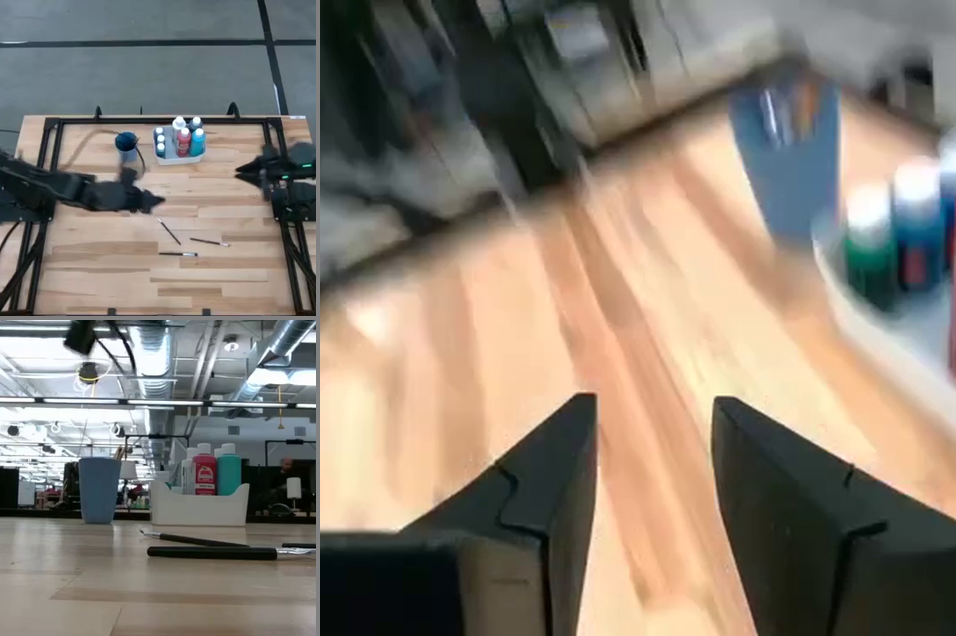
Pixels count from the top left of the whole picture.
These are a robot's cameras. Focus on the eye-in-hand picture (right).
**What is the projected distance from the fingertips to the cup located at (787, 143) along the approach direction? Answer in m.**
About 0.357 m

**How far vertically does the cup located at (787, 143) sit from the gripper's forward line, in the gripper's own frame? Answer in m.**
Up: 0.029 m

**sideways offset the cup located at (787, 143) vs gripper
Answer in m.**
Right: 0.128 m

